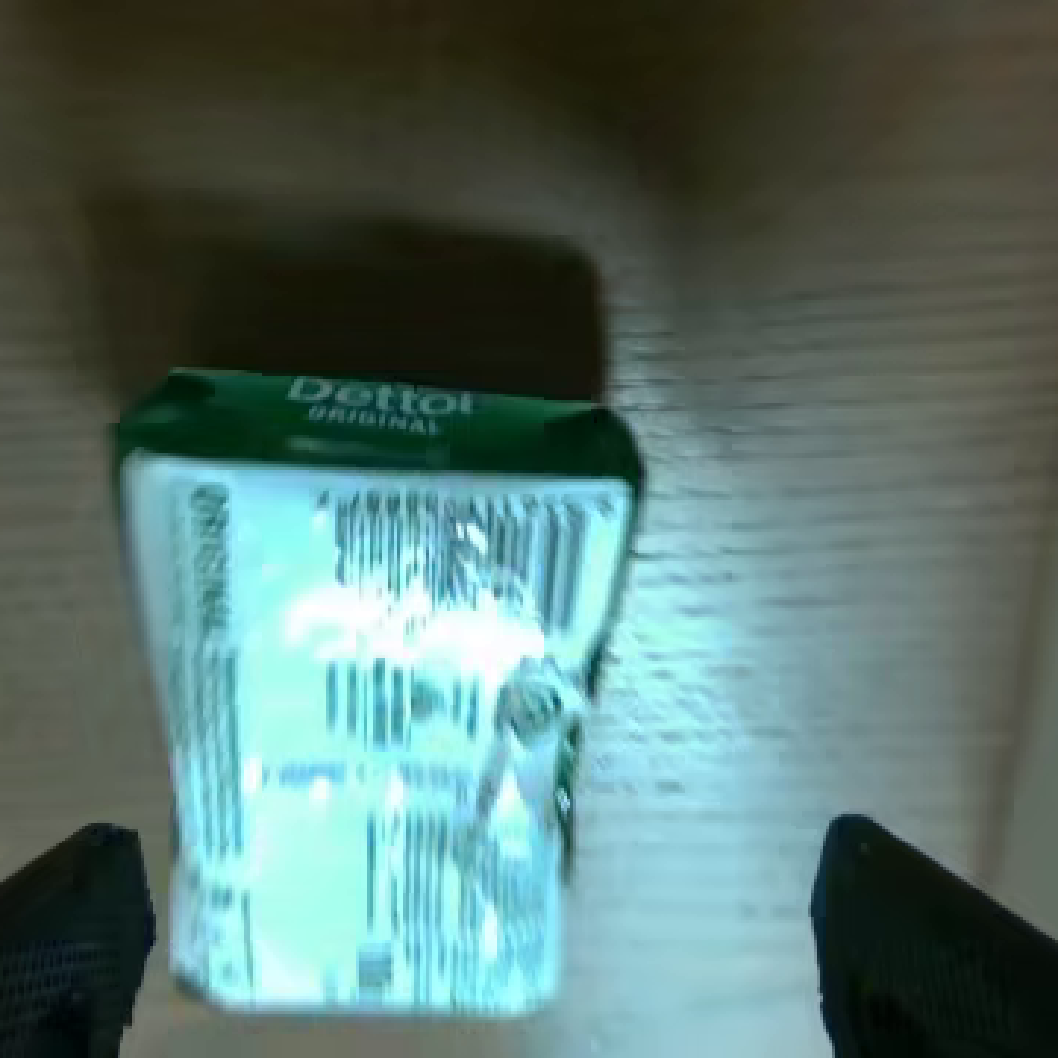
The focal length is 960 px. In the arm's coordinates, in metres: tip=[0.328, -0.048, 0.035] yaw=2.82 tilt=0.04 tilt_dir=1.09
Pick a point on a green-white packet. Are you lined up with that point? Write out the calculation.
Green-white packet: at (380, 524)
Going straight down, the gripper lands at: (448, 753)
Error right in the image ≈ -0.007 m
Error up in the image ≈ 0.029 m
Image right, in the arm's axes = (cos(yaw), sin(yaw)) = (cos(2.82), sin(2.82)) = (-0.949, 0.316)
Image up, in the arm's axes = (-sin(yaw), cos(yaw)) = (-0.316, -0.949)
Move = error right × image right + error up × image up = -0.007 × (-0.949, 0.316) + 0.029 × (-0.316, -0.949) = (-0.003, -0.030) m
Goal = tip + move = (0.328, -0.048) + (-0.003, -0.030) = (0.325, -0.078) m
Length of the move = √((-0.003)² + (-0.030)²) = 0.030 m
Lined up (within 0.02 m)? 0.030 ≥ 0.02, so no
